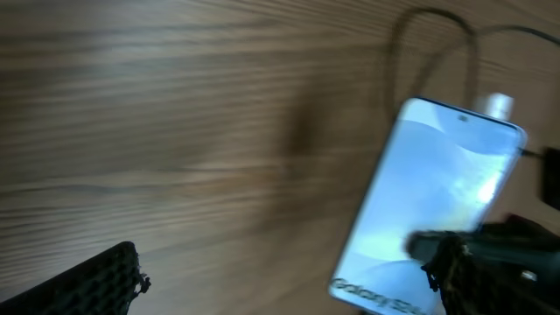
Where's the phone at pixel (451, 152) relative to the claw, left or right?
From what I can see, right.
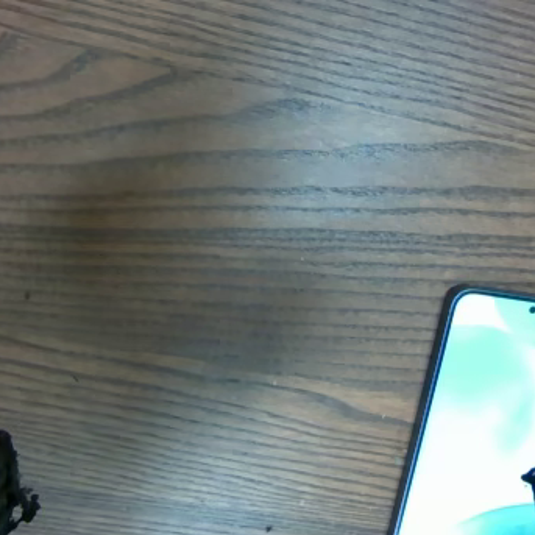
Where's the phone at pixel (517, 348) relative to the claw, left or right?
From what I can see, right.
